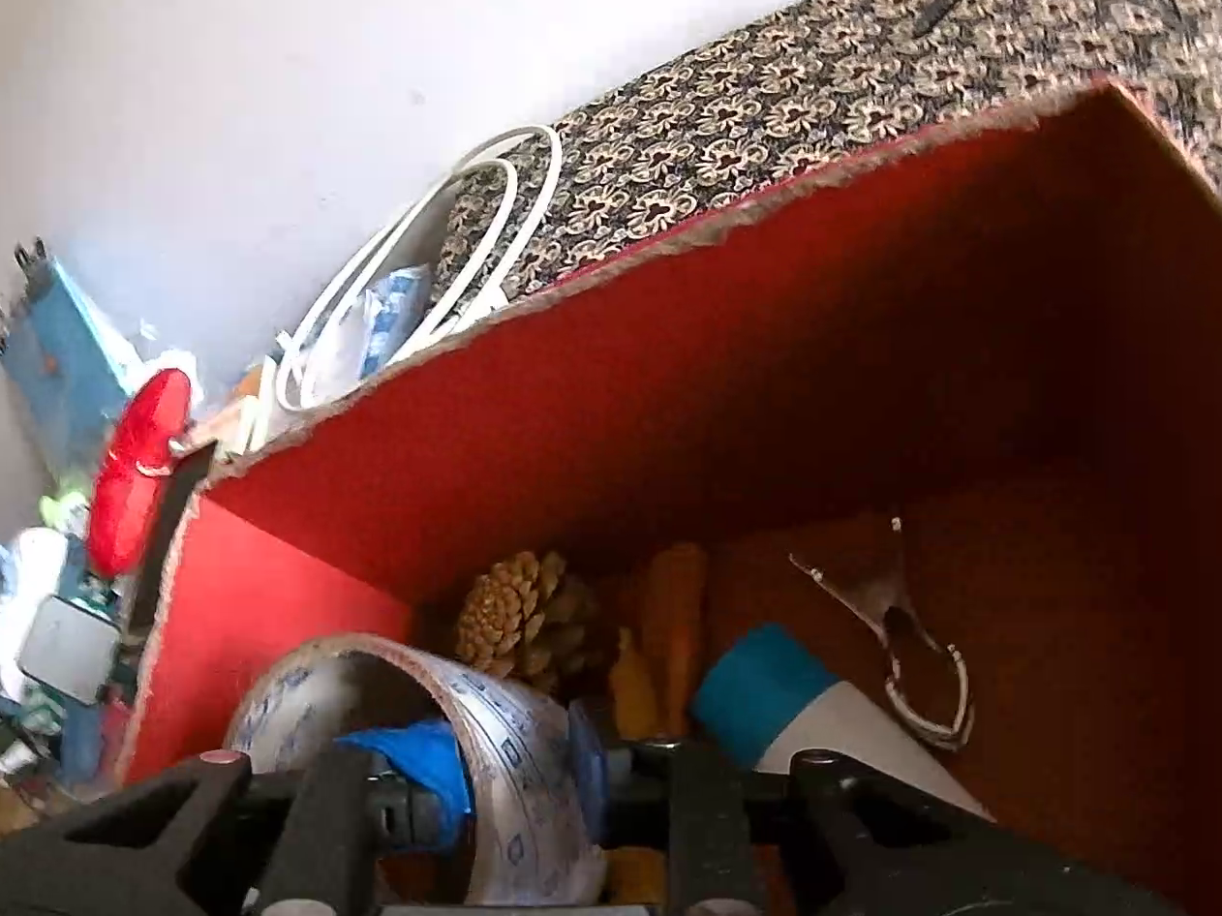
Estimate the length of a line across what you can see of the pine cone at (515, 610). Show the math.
Physical size ≈ 4.3 cm
Edges: (467, 595), (587, 634)
Apparent size = √((587 − 467)² + (634 − 595)²) = 126 px
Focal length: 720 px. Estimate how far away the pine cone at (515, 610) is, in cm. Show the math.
Depth = focal length × physical size ÷ apparent size = 720 × 4.3 ÷ 126 = 24.6 cm
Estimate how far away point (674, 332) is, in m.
0.161
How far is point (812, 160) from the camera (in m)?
0.294
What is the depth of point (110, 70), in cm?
43.6
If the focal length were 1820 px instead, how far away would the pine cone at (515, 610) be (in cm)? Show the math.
Depth = focal length × physical size ÷ apparent size = 1820 × 4.3 ÷ 126 = 62.1 cm
